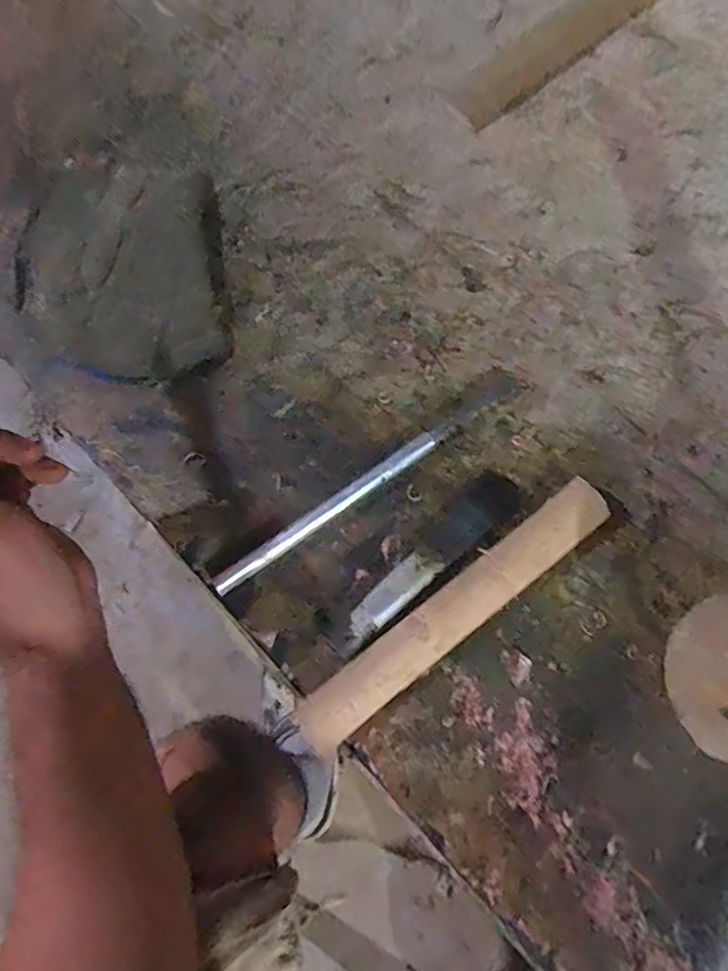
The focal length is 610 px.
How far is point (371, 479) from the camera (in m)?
0.394
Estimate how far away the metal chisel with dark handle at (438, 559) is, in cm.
38.4
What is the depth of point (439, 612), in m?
0.366
